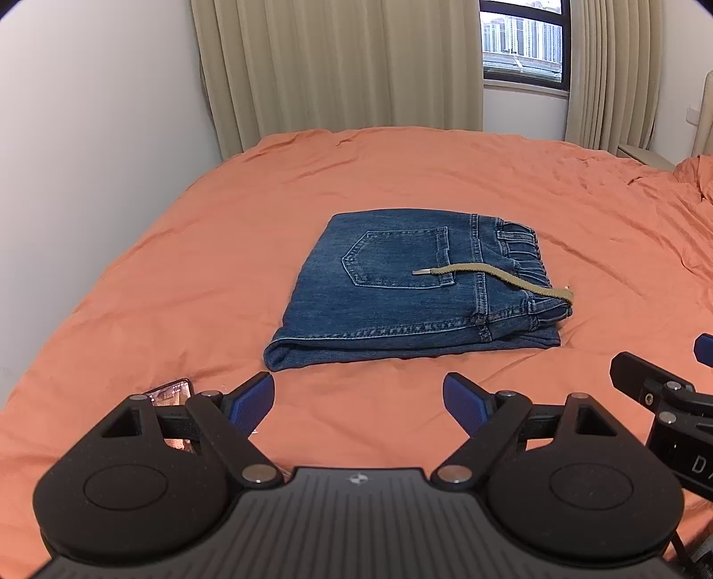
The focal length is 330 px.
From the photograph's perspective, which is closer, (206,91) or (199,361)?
(199,361)

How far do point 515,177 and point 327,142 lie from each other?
551 mm

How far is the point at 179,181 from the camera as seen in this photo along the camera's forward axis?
127.7cm

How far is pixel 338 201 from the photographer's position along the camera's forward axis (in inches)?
23.87

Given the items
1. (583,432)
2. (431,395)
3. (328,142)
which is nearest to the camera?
(583,432)

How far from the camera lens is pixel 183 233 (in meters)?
0.565

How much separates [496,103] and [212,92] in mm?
1486

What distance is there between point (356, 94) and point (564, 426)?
1615mm

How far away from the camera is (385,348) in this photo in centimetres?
34.1

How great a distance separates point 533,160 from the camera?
0.761 metres

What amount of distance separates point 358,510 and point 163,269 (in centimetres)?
54.0

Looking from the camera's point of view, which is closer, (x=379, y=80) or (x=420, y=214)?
(x=420, y=214)

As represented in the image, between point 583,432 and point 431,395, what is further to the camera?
point 431,395

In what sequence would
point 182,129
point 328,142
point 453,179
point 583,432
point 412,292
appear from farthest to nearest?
point 182,129 → point 328,142 → point 453,179 → point 412,292 → point 583,432

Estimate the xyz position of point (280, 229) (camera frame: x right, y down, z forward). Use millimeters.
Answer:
(-137, -112, 539)

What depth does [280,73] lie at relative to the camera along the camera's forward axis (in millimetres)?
1293

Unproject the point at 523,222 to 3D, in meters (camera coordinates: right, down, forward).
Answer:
(0.282, -0.128, 0.522)

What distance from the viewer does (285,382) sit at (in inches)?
12.85

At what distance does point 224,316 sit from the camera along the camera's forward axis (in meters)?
0.389

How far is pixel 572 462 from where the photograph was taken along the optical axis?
0.055 m

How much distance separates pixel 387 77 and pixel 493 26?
0.733 m

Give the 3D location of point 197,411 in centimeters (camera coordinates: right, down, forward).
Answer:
(-4.7, 3.3, 8.2)

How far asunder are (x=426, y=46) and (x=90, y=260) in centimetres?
159.6
